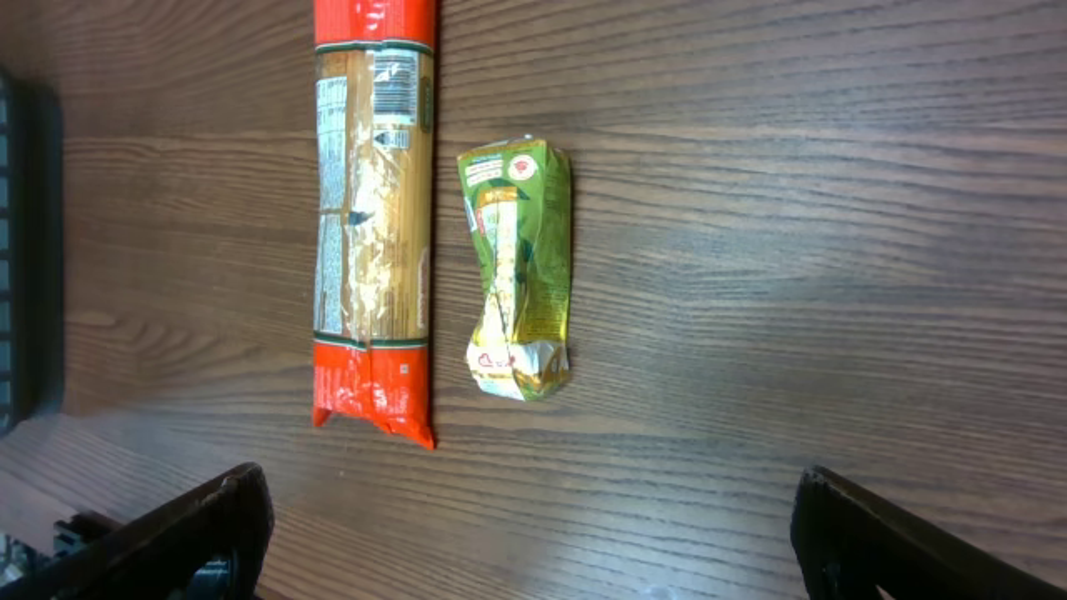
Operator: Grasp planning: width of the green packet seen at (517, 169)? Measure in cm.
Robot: 5.1
